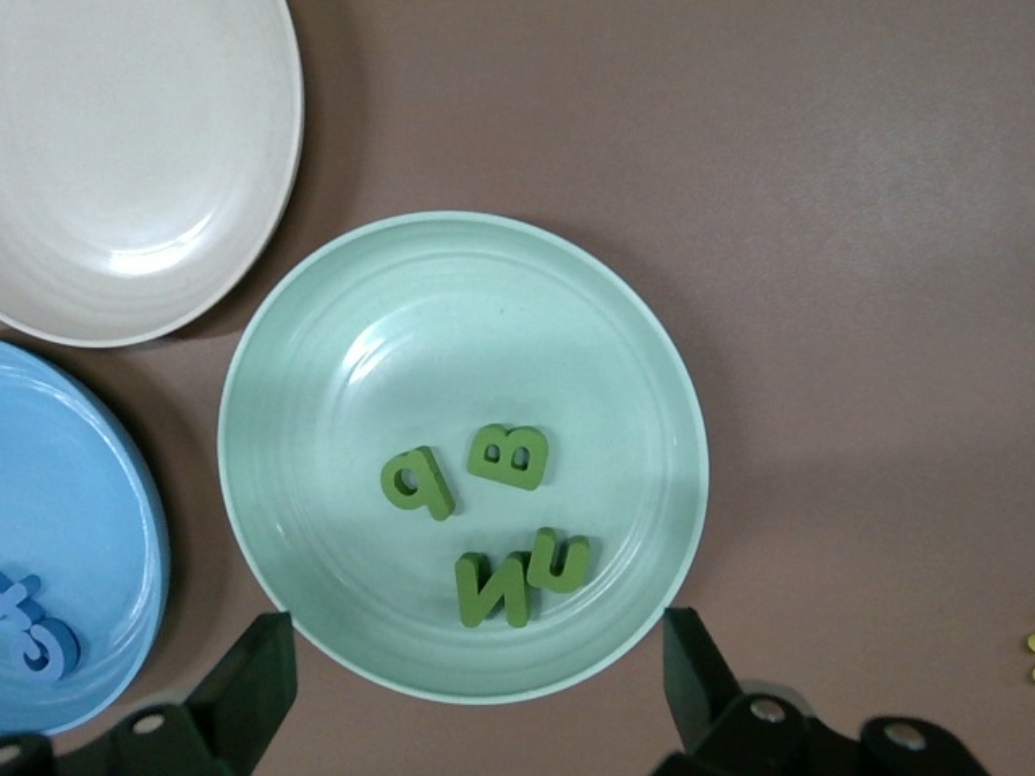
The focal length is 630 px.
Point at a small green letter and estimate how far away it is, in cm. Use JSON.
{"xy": [411, 477], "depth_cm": 26.9}
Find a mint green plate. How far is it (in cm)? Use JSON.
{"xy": [429, 327], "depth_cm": 25.9}
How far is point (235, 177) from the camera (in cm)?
26.5
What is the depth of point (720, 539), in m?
0.258
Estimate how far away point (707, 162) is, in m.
0.238
